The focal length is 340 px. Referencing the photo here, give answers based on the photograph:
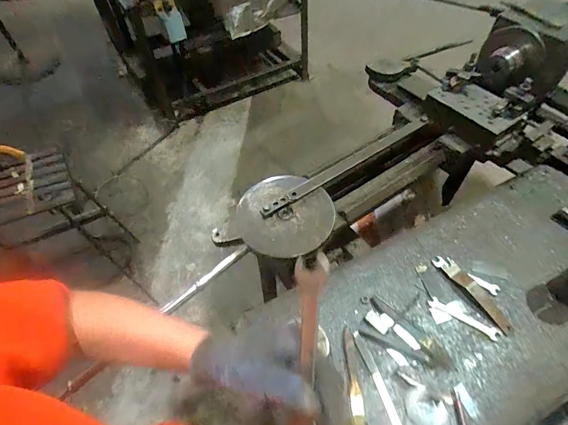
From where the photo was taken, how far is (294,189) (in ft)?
2.20

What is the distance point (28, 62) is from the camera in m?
2.04

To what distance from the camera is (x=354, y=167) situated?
0.72 m

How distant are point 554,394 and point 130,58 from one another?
2189mm

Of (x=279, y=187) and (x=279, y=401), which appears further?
(x=279, y=187)

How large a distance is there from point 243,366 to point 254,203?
1.438ft

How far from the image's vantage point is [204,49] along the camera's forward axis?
2.22m

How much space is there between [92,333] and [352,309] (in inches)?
15.36

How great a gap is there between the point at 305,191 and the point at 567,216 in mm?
522

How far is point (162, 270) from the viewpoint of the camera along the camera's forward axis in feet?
5.24

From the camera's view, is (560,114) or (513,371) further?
(560,114)

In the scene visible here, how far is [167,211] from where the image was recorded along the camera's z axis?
181.9cm

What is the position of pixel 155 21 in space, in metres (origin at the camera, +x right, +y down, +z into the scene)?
(-0.618, -0.925, 1.630)

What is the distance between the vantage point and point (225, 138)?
2060 millimetres

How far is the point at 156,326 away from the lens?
328 millimetres

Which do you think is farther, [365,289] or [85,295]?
[365,289]

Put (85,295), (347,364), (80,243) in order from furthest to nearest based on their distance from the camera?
(80,243) → (347,364) → (85,295)

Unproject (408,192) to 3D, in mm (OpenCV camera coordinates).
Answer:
(391, -64, 1063)

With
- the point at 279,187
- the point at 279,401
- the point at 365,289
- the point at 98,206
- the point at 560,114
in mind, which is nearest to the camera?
the point at 279,401

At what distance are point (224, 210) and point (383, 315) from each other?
1296 millimetres

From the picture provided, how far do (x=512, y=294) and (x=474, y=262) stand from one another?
0.08 meters

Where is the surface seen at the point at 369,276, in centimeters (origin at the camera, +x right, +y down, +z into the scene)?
(15.2, 11.3, 60.1)

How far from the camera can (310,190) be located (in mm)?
668
